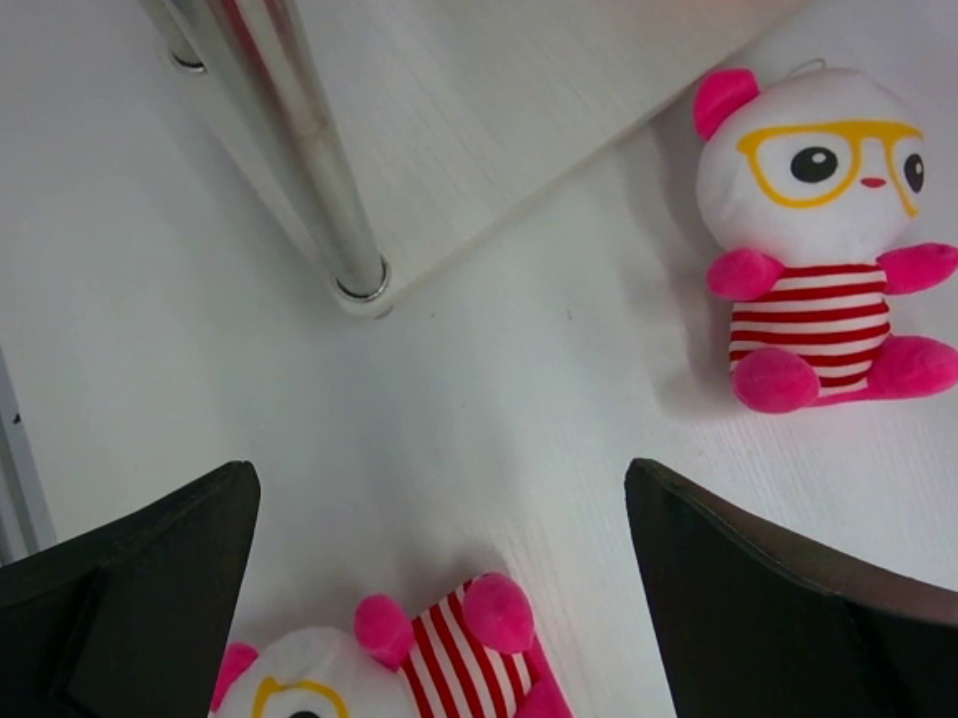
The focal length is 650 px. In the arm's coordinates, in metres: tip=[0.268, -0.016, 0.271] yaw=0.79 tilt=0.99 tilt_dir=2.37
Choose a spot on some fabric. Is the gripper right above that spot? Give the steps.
Fabric: pixel (469, 688)
Where the gripper would land: (450, 476)
Gap right in the image ≈ 0.009 m
Gap up in the image ≈ -0.108 m
Image right, in the arm's axes = (cos(yaw), sin(yaw)) = (cos(0.79), sin(0.79)) = (0.704, 0.710)
Image up, in the arm's axes = (-sin(yaw), cos(yaw)) = (-0.710, 0.704)
Move = gap right · image right + gap up · image up = 0.009 · (0.704, 0.710) + (-0.108) · (-0.710, 0.704) = (0.083, -0.070) m
Goal = tip + move = (0.268, -0.016) + (0.083, -0.070) = (0.351, -0.086) m
Distance to move = √(0.083² + (-0.070)²) = 0.109 m
Lined up (within 0.02 m)? 0.109 ≥ 0.02, so no
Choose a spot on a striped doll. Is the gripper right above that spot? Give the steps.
Striped doll: pixel (812, 165)
Where the gripper would land: (450, 476)
Gap right in the image ≈ 0.188 m
Gap up in the image ≈ 0.160 m
Image right, in the arm's axes = (cos(yaw), sin(yaw)) = (cos(0.79), sin(0.79)) = (0.704, 0.710)
Image up, in the arm's axes = (-sin(yaw), cos(yaw)) = (-0.710, 0.704)
Move = gap right · image right + gap up · image up = 0.188 · (0.704, 0.710) + 0.160 · (-0.710, 0.704) = (0.019, 0.246) m
Goal = tip + move = (0.268, -0.016) + (0.019, 0.246) = (0.287, 0.230) m
Distance to move = √(0.019² + 0.246²) = 0.247 m
Lined up (within 0.02 m)? 0.247 ≥ 0.02, so no
